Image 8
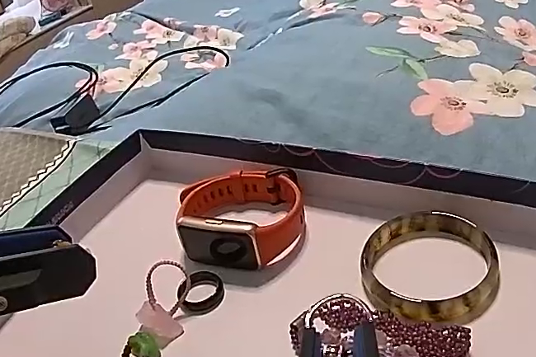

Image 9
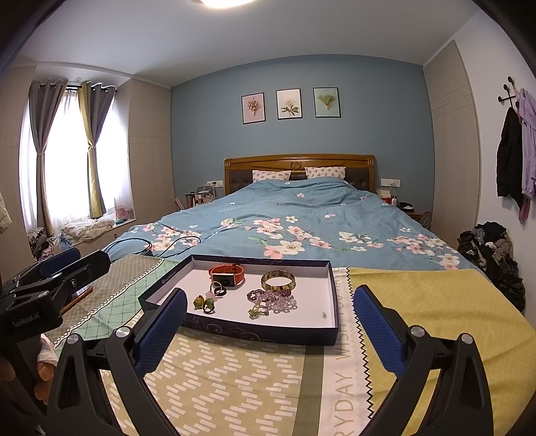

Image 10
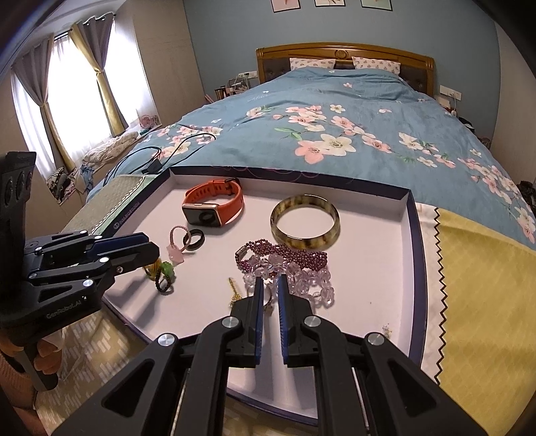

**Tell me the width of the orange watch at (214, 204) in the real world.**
62 mm

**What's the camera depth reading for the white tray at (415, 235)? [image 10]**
128 mm

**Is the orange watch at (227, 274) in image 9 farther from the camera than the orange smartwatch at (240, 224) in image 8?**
yes

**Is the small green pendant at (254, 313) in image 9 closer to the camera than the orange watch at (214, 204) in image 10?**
no

